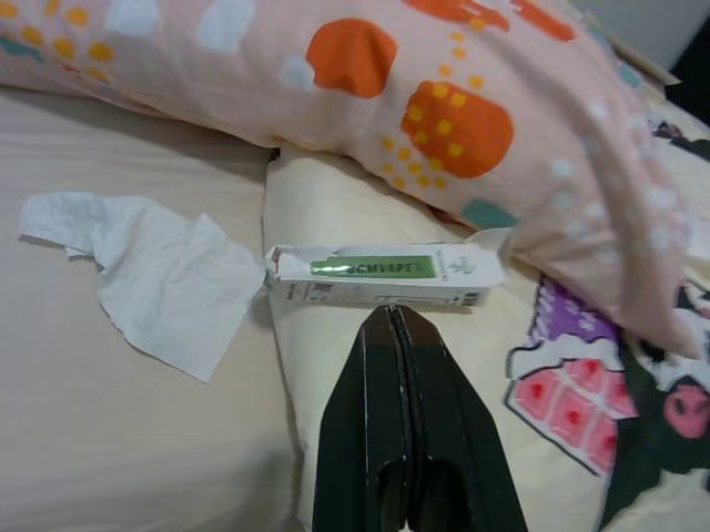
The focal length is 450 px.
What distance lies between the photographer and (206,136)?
41.3cm

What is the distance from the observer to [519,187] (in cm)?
30.4

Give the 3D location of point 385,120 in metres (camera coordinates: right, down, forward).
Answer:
(0.019, -0.096, 0.309)

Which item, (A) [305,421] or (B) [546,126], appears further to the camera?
(B) [546,126]

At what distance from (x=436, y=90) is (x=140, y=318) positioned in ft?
0.773

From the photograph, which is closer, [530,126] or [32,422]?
[32,422]

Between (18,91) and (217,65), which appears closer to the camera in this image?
(217,65)

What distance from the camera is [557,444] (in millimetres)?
271

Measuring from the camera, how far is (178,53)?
32.0 centimetres

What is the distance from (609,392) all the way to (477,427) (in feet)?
0.906

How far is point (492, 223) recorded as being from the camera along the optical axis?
1.063 feet

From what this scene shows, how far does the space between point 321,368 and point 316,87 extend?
186 mm

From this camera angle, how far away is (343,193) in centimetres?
33.5

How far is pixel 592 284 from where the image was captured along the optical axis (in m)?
0.315

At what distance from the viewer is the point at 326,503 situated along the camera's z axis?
6.2 centimetres

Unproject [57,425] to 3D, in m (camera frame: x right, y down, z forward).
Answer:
(-0.161, 0.087, 0.242)

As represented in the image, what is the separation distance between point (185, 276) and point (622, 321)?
0.298 meters

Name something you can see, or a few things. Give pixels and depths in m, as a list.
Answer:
- tissue [155,273]: 0.296 m
- green label [382,275]: 0.273 m
